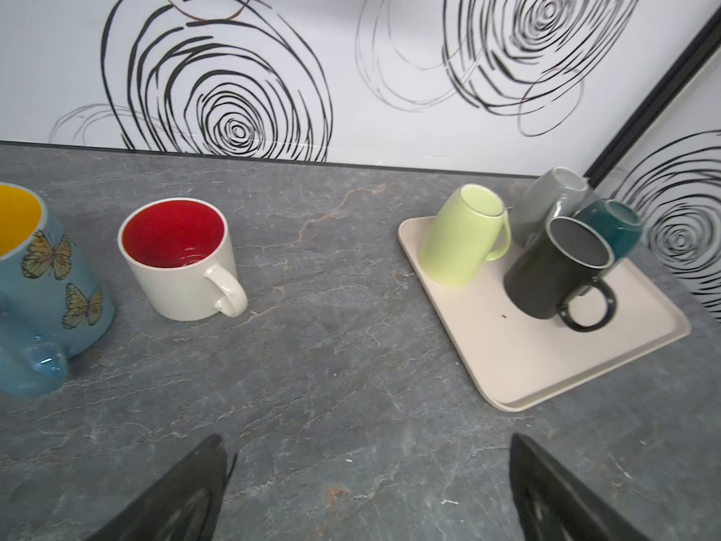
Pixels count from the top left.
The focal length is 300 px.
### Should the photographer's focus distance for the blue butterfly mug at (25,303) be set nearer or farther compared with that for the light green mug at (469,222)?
Nearer

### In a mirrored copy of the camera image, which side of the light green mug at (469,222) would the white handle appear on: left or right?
Right

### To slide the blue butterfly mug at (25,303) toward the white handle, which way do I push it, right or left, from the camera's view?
Right

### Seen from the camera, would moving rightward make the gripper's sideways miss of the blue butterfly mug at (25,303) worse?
Yes

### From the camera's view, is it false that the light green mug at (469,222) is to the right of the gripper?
No

